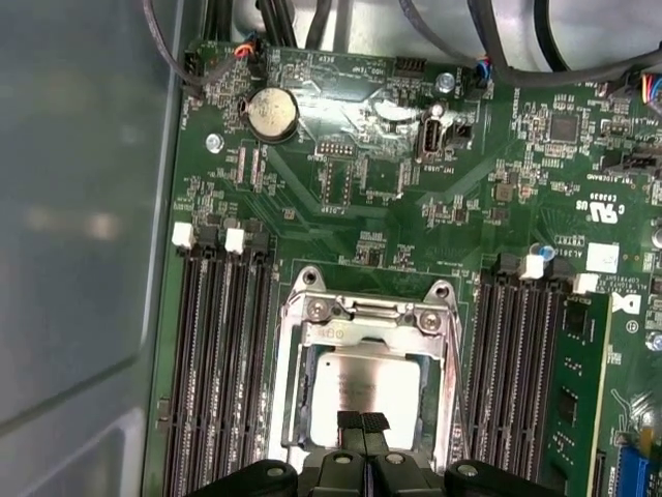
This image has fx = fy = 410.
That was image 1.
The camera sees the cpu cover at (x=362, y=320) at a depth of 7 in.
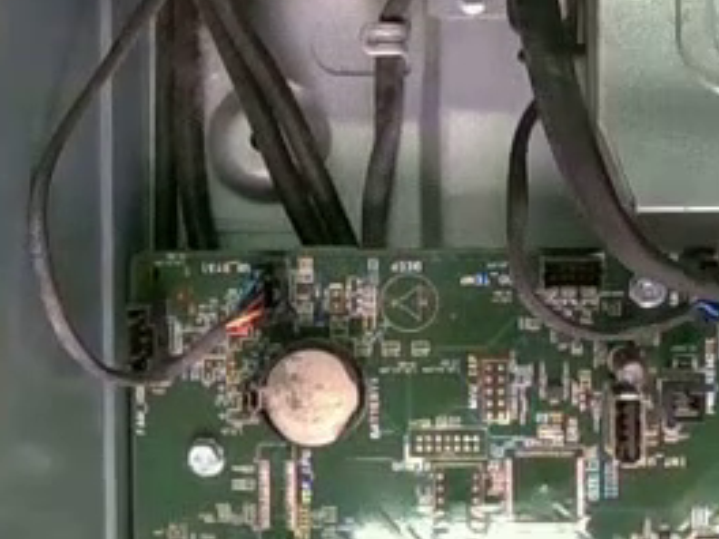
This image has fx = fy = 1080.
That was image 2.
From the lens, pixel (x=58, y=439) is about 8 in away.
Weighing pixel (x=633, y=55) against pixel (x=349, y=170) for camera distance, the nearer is pixel (x=633, y=55).
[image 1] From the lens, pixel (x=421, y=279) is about 7 in away.
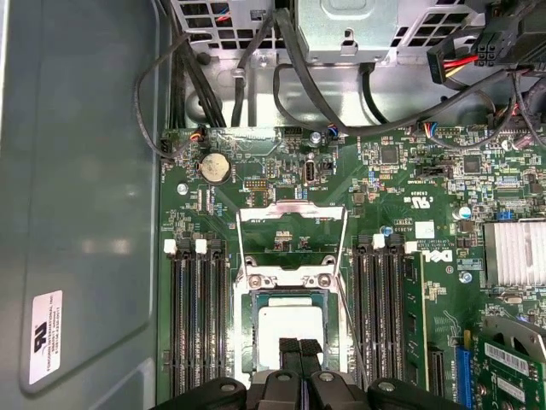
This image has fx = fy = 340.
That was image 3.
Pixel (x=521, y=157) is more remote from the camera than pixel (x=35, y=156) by 5 in.
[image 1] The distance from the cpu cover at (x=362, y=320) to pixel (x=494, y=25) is 5 in.
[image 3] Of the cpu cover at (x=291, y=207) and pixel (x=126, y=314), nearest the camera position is pixel (x=126, y=314).
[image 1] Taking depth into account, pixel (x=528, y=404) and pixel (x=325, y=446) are 3 in apart.
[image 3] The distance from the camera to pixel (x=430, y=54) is 8 in.
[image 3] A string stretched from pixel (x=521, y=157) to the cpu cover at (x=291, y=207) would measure 7 in.
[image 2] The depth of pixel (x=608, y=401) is 9 in.
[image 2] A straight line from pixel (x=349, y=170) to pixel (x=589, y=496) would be 4 in long.
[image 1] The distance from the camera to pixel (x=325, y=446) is 6 in.
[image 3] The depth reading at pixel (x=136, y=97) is 8 in.
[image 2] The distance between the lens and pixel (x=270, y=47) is 10 in.
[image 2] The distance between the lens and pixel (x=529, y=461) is 9 in.
